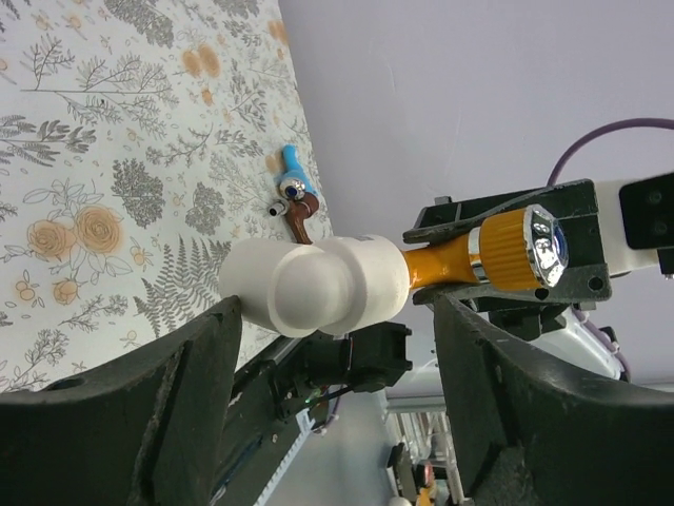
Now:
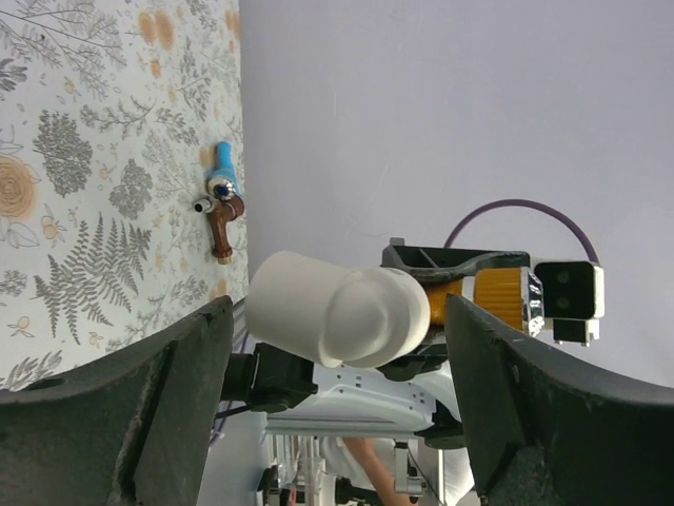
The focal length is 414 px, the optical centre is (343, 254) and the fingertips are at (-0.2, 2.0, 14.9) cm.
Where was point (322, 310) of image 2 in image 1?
[269, 288]
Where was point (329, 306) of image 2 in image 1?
[274, 283]
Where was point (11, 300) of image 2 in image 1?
[118, 319]
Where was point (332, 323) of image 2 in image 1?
[281, 299]
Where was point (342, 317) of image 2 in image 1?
[290, 295]
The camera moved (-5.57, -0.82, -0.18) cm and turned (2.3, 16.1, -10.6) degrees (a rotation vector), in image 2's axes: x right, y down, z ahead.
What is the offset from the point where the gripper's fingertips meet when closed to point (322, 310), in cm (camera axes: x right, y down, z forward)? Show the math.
In image 1: (269, 288)
Lens distortion: small
Without the rotation = (269, 288) rotated by (-2.3, -16.1, 10.6) degrees = (132, 282)
Parallax in x = 132 - 322 = -190 px
Pixels from centre = 132 - 343 = -211 px
Depth = (focal length * move right - pixels from centre * move ahead) / parallax = (414 * (-5.57) - (-211) * (-0.18)) / (-190) = (-2305.98 - 37.98) / (-190) = -2343.96 / (-190) = 12.3 cm
Right of the camera = (x - centre x) * depth / focal length = (322 - 343) * 12.3 / 414 = -0.6 cm
Down from the camera = (y - centre y) * depth / focal length = (310 - 254) * 12.3 / 414 = 1.7 cm
Offset = (right, down, depth) - fingertips = (-0.6, 1.7, 12.3) - (-0.2, 2.0, 14.9) = (-0.4, -0.3, -2.6) cm
Would closing now pinch that exact spot? no
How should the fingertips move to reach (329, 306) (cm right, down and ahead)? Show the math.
In image 1: (274, 283)
Lens distortion: small
Without the rotation = (274, 283) rotated by (-2.3, -16.1, 10.6) degrees = (139, 277)
Parallax in x = 139 - 329 = -190 px
Pixels from centre = 139 - 343 = -204 px
Depth = (focal length * move right - pixels from centre * move ahead) / parallax = (414 * (-5.57) - (-204) * (-0.18)) / (-190) = (-2305.98 - 36.72) / (-190) = -2342.7 / (-190) = 12.3 cm
Right of the camera = (x - centre x) * depth / focal length = (329 - 343) * 12.3 / 414 = -0.4 cm
Down from the camera = (y - centre y) * depth / focal length = (306 - 254) * 12.3 / 414 = 1.5 cm
Offset = (right, down, depth) - fingertips = (-0.4, 1.5, 12.3) - (-0.2, 2.0, 14.9) = (-0.2, -0.5, -2.6) cm
Would closing now pinch that exact spot? no
